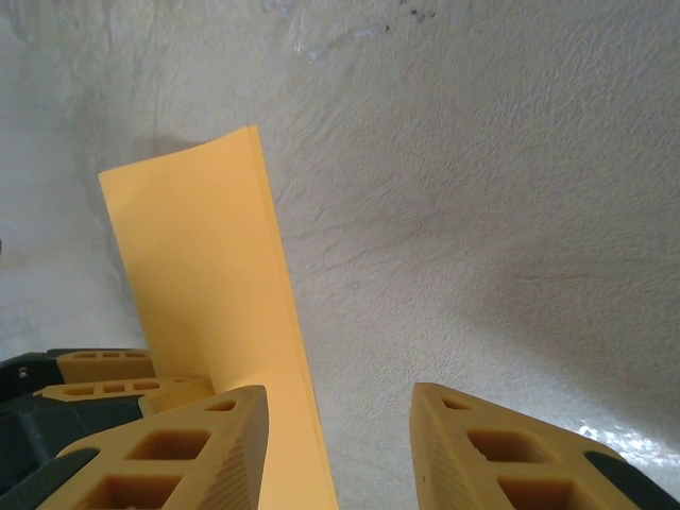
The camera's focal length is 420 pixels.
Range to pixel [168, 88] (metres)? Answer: about 0.17 m
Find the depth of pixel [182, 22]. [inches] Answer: about 6 in
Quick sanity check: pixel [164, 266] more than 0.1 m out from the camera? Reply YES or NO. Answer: YES
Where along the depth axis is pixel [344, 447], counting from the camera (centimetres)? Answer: about 15 cm
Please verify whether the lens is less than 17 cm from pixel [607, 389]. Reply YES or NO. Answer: YES
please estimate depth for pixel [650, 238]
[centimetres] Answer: about 8 cm
